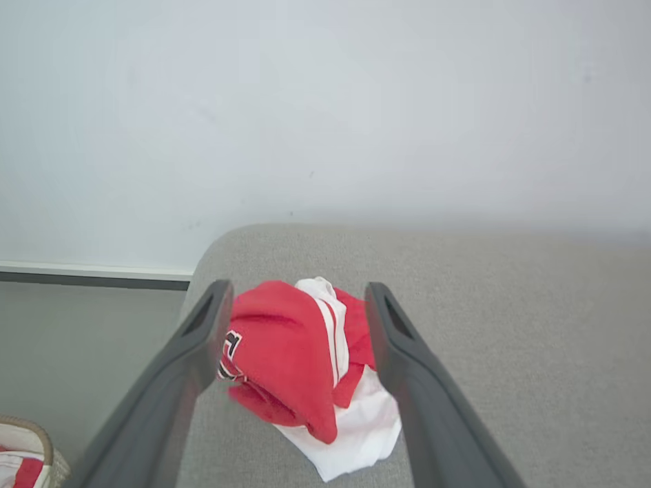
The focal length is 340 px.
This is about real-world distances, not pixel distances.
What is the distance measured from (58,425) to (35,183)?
0.450m

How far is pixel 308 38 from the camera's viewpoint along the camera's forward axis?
16.56 inches

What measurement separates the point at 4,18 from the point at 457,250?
664mm

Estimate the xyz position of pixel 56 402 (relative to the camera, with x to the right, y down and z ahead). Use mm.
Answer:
(-515, 303, 569)

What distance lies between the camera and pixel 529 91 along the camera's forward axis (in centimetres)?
45.2

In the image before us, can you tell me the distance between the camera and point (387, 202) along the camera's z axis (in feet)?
1.920

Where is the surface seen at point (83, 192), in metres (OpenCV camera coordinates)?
(-0.447, -0.096, 0.588)

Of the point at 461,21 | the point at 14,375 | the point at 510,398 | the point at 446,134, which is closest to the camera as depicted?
the point at 510,398

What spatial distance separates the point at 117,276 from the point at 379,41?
0.712 meters

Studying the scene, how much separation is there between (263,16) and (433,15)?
0.196 m

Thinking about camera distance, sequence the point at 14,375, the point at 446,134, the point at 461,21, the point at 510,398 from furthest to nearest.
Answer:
the point at 14,375
the point at 446,134
the point at 461,21
the point at 510,398

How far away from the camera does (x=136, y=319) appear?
0.718m

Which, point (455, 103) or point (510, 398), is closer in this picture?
point (510, 398)

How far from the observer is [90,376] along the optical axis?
615 millimetres

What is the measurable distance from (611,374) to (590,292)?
11.4cm

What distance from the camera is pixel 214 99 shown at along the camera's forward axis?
1.549 feet

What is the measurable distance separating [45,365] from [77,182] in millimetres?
387

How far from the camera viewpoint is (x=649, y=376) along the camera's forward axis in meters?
0.331

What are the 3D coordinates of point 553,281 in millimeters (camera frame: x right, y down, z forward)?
(280, 46, 424)

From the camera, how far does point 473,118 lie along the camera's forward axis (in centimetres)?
48.2

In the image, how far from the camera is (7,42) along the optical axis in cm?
41.8

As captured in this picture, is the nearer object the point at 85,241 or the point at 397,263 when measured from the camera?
the point at 397,263

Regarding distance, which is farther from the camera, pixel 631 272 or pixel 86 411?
pixel 86 411
